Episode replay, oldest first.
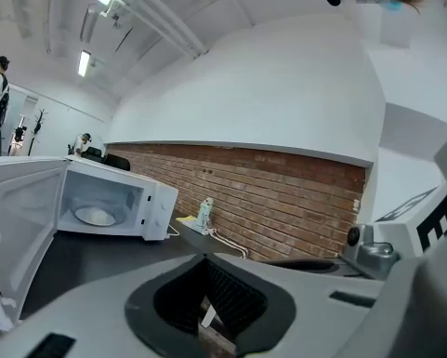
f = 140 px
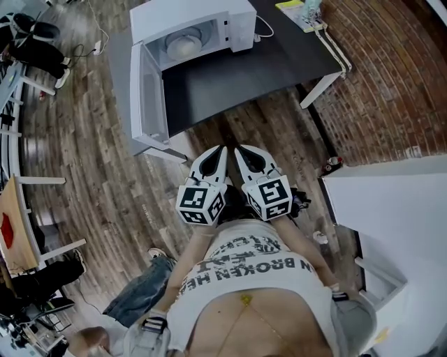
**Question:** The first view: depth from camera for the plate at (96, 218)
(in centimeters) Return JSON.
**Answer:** {"estimate_cm": 36.4}

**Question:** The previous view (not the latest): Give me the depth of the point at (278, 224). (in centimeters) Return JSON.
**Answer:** {"estimate_cm": 84.8}

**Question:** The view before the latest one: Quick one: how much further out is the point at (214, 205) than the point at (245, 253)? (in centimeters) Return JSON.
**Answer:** {"estimate_cm": 29.6}

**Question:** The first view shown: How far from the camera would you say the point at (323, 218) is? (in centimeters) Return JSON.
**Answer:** {"estimate_cm": 73.2}

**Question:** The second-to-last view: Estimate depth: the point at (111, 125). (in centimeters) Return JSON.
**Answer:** {"estimate_cm": 332.8}

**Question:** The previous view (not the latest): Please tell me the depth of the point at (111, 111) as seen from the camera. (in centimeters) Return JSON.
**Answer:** {"estimate_cm": 327.2}

